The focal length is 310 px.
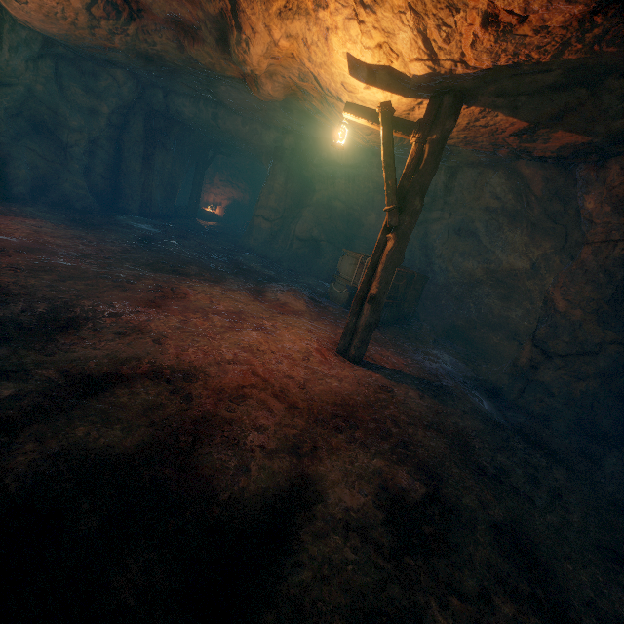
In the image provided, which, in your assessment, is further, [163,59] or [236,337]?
[163,59]

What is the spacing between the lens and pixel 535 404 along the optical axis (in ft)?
20.2

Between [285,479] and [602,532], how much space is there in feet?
12.6

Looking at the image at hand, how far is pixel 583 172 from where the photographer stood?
6113 millimetres

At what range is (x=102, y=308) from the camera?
4789 millimetres

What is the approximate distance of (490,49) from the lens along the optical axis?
12.0 ft

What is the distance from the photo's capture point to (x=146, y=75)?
10.9 m

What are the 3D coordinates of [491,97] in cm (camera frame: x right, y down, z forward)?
(279, -334, 484)

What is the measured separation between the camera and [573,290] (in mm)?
6188

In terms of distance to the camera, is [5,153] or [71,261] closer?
[71,261]

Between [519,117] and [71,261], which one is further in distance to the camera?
[71,261]

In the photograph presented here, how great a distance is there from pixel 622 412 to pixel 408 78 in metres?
7.37

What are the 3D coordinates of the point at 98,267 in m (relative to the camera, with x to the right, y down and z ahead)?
(-4.38, -0.91, 6.41)

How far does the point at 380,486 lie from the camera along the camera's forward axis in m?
3.12

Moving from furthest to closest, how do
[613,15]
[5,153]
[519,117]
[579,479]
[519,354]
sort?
[5,153] > [519,354] > [519,117] > [579,479] > [613,15]

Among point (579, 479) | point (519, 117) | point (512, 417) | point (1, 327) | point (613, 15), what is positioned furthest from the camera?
point (512, 417)

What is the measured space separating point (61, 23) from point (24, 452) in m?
9.48

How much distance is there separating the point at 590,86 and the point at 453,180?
6.29 meters

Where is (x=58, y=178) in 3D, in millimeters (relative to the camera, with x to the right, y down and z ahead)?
(-9117, -4795, 11242)

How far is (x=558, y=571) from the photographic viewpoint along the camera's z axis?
2.92 meters

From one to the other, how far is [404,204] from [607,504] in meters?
5.13

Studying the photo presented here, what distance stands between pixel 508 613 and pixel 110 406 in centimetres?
379

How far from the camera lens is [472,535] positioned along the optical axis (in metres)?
2.91
